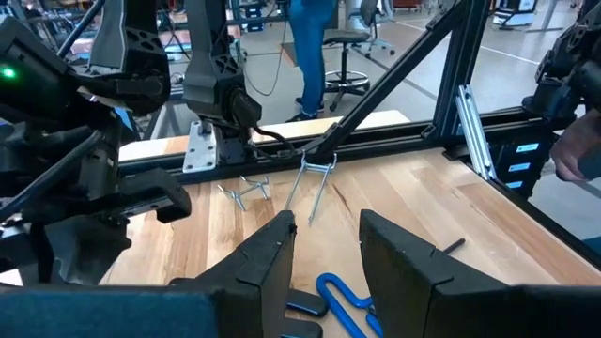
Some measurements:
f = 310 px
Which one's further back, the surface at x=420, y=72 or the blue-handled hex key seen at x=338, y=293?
It's the surface at x=420, y=72.
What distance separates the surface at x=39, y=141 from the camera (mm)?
I'd estimate 201 mm.
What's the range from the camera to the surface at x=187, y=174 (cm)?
I'd estimate 46.5 cm.
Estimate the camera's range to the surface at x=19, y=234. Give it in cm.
21.2 cm.
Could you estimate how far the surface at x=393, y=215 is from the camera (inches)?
Around 15.6 in.
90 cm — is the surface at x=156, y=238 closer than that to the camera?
Yes.
